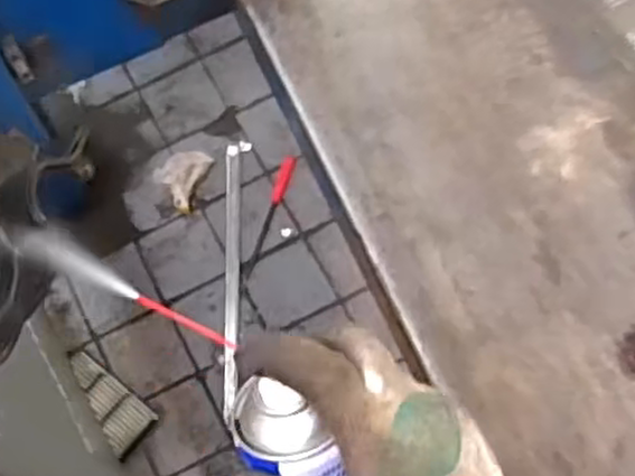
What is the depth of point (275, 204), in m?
1.634
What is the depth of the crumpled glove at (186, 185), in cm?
166.3
